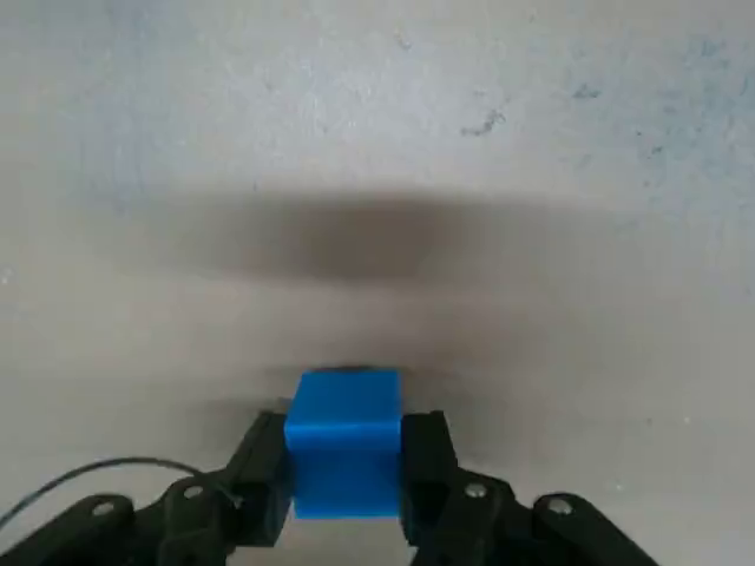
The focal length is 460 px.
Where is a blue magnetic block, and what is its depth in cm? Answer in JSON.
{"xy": [345, 445], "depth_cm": 12.6}
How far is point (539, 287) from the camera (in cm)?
16.6
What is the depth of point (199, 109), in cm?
15.0
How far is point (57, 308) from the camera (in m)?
0.167
